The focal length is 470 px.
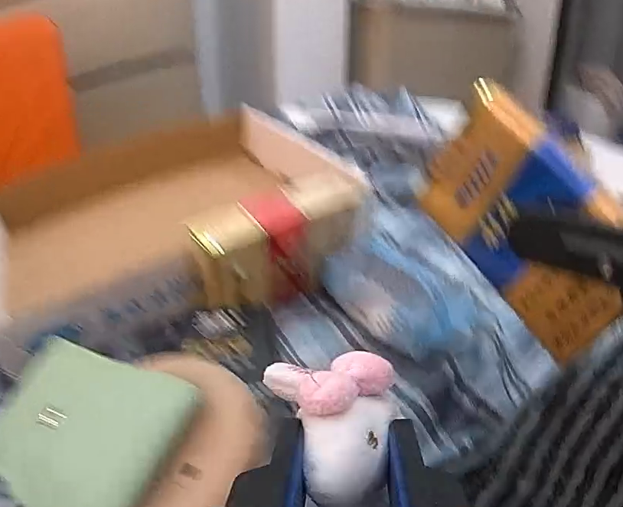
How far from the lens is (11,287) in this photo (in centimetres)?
27.4

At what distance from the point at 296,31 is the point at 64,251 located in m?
1.14

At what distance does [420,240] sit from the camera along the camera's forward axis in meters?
0.30

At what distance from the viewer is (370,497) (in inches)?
3.79

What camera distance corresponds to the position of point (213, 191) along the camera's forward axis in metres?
0.37

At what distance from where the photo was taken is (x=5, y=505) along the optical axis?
0.429 feet

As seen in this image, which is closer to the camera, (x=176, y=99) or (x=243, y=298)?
(x=243, y=298)

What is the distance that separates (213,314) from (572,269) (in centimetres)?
16.1

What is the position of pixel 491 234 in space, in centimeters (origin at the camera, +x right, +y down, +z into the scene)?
(6.2, -0.7, 15.4)

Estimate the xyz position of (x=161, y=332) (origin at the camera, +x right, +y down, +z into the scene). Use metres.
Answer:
(-0.081, 0.041, 0.241)

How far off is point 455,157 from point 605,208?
0.06 m

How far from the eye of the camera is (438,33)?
4.847ft

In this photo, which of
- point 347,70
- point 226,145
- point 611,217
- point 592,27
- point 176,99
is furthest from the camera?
point 592,27

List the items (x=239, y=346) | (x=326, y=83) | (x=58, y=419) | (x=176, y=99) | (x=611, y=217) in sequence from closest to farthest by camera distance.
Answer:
(x=611, y=217), (x=58, y=419), (x=239, y=346), (x=176, y=99), (x=326, y=83)

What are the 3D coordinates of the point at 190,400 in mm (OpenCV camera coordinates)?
(-42, 49, 152)

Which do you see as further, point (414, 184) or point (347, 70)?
point (347, 70)

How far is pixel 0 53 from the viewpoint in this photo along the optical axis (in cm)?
49.5

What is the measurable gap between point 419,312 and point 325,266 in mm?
65

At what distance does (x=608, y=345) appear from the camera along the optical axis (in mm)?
168

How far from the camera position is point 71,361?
0.18 metres

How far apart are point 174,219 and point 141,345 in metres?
0.13

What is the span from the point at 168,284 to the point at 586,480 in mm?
208

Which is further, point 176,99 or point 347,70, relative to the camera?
point 347,70
